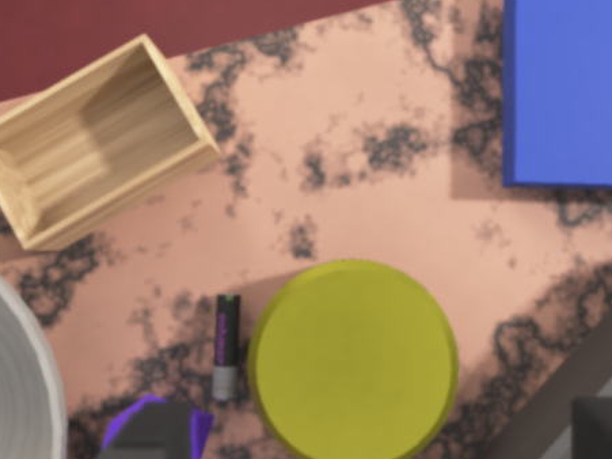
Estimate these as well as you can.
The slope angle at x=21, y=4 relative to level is 0 deg.
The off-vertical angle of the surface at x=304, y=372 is 90 deg.
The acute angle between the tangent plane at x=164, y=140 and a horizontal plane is 0 deg.
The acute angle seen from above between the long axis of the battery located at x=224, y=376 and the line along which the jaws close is 88 deg.
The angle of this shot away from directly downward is 3 deg.
